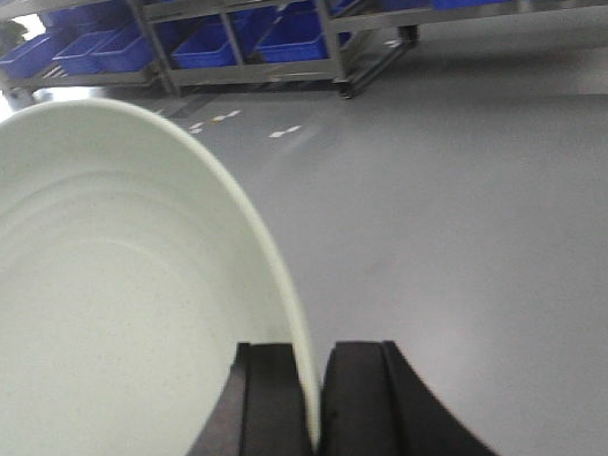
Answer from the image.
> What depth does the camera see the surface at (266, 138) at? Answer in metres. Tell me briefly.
2.76 metres, roughly.
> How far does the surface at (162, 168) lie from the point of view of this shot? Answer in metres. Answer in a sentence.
It's about 0.17 metres away.
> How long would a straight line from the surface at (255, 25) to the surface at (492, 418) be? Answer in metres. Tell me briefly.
Somewhere around 2.79 metres.
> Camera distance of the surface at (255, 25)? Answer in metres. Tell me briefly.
Depth: 3.38 metres.
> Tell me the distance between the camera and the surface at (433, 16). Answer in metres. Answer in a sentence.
It's about 2.35 metres away.
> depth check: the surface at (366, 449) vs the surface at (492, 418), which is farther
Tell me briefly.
the surface at (492, 418)
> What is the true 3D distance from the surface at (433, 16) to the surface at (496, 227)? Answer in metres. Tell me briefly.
Somewhere around 1.09 metres.
